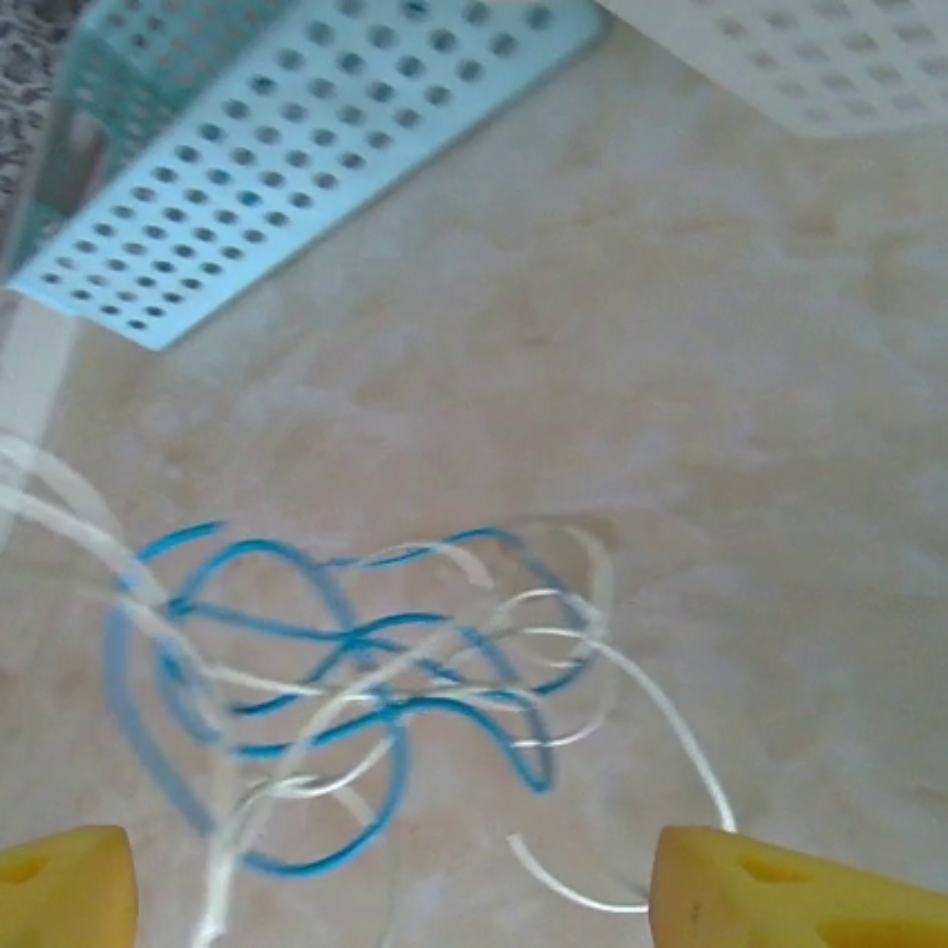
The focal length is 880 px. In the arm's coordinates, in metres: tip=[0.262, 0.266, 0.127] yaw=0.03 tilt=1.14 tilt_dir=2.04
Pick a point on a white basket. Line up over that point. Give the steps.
White basket: at (828, 61)
Spot straight below the gripper: (805, 942)
Offset right in the image ≈ 0.061 m
Offset up in the image ≈ 0.164 m
Image right, in the arm's axes = (cos(yaw), sin(yaw)) = (cos(0.03), sin(0.03)) = (1.000, 0.030)
Image up, in the arm's axes = (-sin(yaw), cos(yaw)) = (-0.030, 1.000)
Move = offset right * image right + offset up * image up = 0.061 * (1.000, 0.030) + 0.164 * (-0.030, 1.000) = (0.056, 0.166) m
New position = tip + move = (0.262, 0.266) + (0.056, 0.166) = (0.318, 0.432) m
Distance to move = sqrt(0.056^2 + 0.166^2) = 0.175 m
Lined up already (within 0.02 m)? 0.175 >= 0.02, so no
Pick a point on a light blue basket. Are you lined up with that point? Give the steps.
Light blue basket: at (242, 121)
Spot straight below the gripper: (805, 942)
Offset right in the image ≈ -0.115 m
Offset up in the image ≈ 0.287 m
Image right, in the arm's axes = (cos(yaw), sin(yaw)) = (cos(0.03), sin(0.03)) = (1.000, 0.030)
Image up, in the arm's axes = (-sin(yaw), cos(yaw)) = (-0.030, 1.000)
Move = offset right * image right + offset up * image up = -0.115 * (1.000, 0.030) + 0.287 * (-0.030, 1.000) = (-0.124, 0.284) m
New position = tip + move = (0.262, 0.266) + (-0.124, 0.284) = (0.138, 0.550) m
Distance to move = sqrt((-0.124)^2 + 0.284^2) = 0.310 m
Lined up (within 0.02 m)? 0.310 >= 0.02, so no
